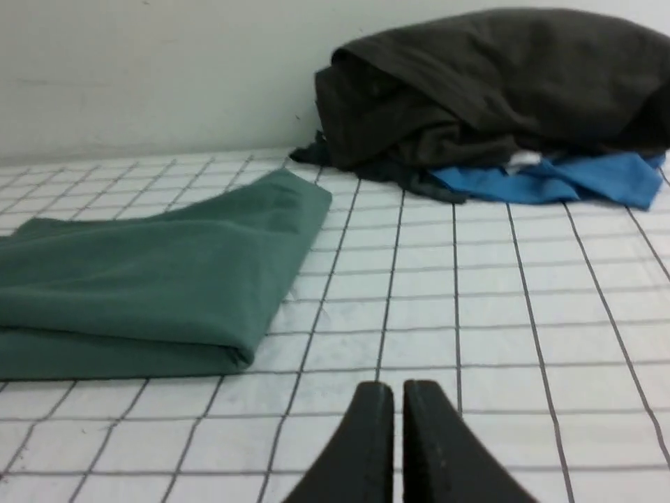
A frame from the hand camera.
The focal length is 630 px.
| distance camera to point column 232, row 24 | 74 cm. |
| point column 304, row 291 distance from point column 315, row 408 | 13 cm. |
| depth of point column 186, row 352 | 40 cm. |
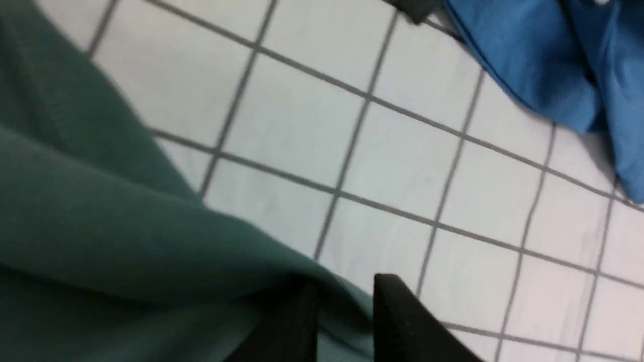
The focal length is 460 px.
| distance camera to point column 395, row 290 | 10 cm. |
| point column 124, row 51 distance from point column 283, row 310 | 12 cm. |
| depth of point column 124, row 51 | 16 cm. |
